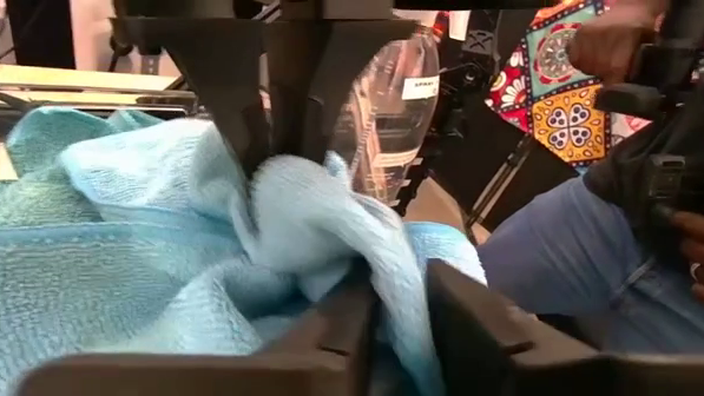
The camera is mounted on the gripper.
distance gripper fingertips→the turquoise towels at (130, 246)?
About 9.6 cm straight-line.
